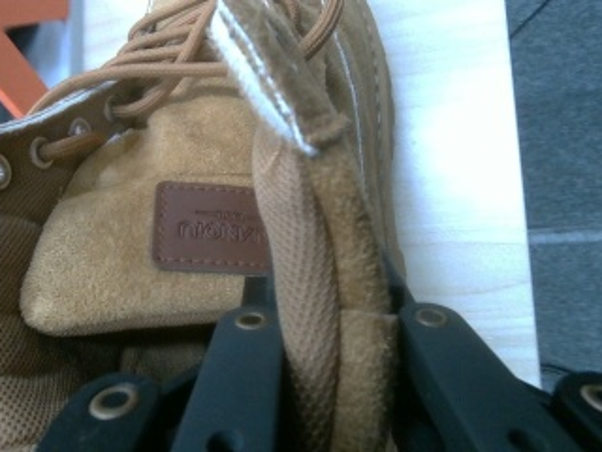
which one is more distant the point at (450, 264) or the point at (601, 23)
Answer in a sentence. The point at (601, 23) sits farther back.
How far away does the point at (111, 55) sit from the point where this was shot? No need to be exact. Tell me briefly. About 29 centimetres from the camera.
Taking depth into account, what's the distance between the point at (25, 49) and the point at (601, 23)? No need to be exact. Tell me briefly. approx 89 centimetres
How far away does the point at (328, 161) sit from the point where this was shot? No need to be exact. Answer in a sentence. That's 7 centimetres.
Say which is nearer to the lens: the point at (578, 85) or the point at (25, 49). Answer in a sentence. The point at (25, 49) is closest.
